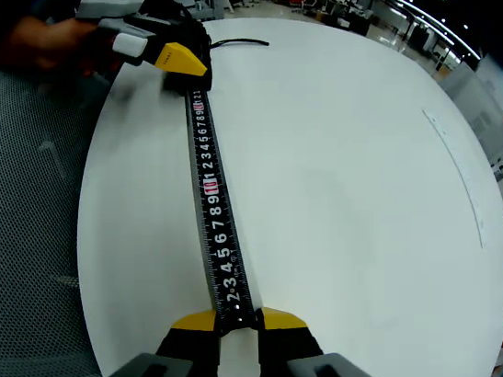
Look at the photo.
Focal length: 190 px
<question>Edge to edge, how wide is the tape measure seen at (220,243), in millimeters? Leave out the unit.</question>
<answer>24</answer>
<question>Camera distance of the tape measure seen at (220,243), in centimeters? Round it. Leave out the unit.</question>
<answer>13</answer>
